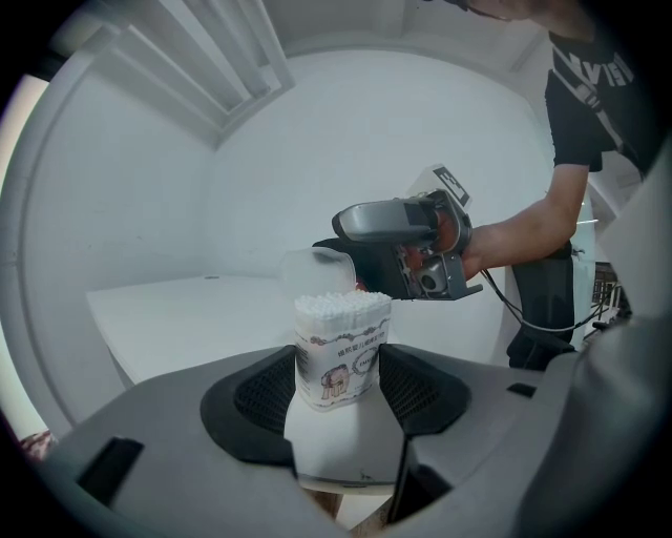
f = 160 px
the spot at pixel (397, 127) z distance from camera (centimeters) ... 61.1
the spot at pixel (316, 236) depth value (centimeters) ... 68.8
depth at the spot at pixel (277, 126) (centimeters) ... 69.2
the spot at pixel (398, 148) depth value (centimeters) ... 62.0
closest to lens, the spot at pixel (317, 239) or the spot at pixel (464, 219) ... spot at pixel (464, 219)
